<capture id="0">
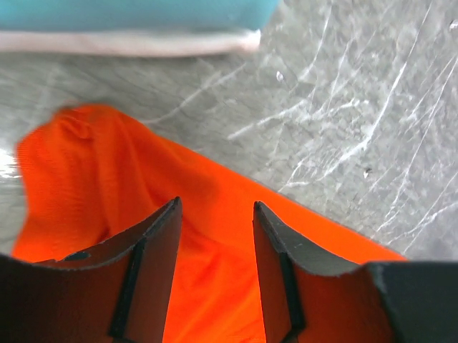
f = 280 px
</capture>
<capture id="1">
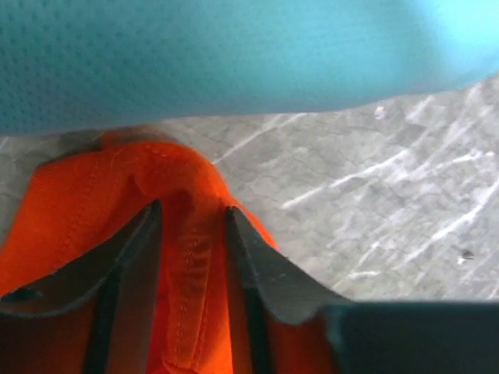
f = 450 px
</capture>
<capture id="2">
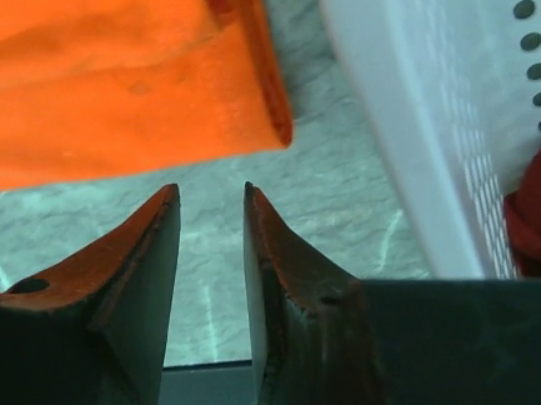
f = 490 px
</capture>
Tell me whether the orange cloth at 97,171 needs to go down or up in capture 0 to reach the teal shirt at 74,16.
up

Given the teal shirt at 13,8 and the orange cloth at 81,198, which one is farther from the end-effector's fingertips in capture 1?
the teal shirt

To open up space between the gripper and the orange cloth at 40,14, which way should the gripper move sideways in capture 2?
right

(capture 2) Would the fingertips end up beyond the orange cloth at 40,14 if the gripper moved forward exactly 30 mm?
no

